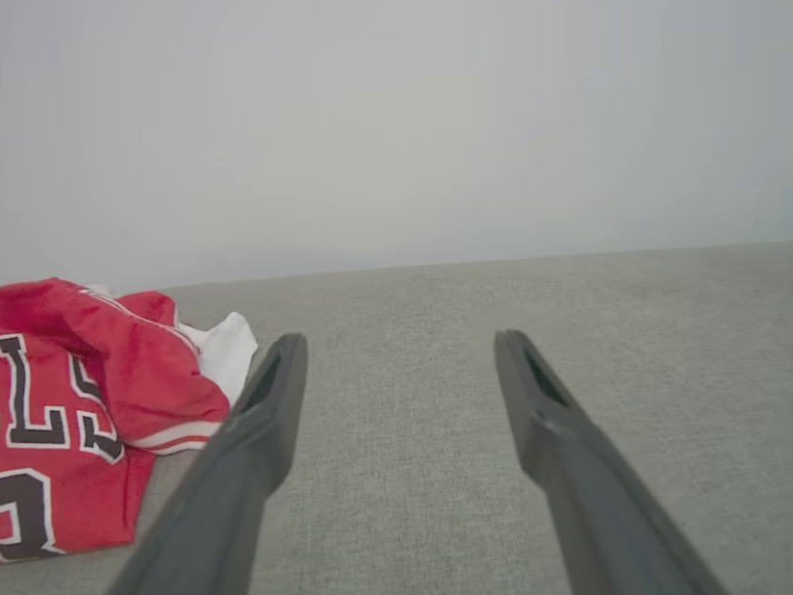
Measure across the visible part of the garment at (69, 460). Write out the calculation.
Actual size ≈ 12.9 cm
Edges: (46, 555), (111, 297)
Size in the image = √((111 − 46)² + (555 − 297)²) = 266 px
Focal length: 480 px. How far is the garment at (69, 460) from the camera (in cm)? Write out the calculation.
Depth = focal length × actual size ÷ size in the image = 480 × 12.9 ÷ 266 = 23.3 cm
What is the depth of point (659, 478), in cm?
23.4
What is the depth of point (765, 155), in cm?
62.4
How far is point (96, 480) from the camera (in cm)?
23.1
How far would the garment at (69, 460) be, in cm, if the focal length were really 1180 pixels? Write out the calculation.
Depth = focal length × actual size ÷ size in the image = 1180 × 12.9 ÷ 266 = 57.2 cm
